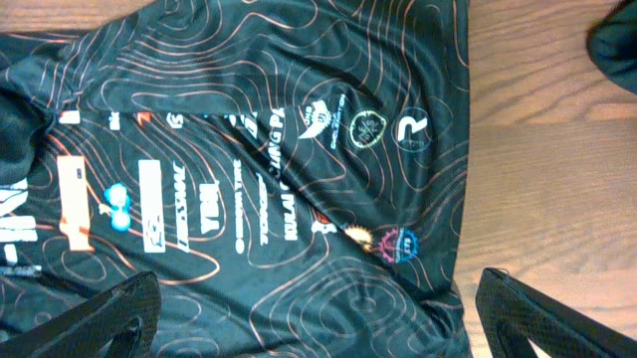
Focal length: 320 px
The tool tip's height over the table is 24.4 cm.
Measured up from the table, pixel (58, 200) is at 0.0 cm.
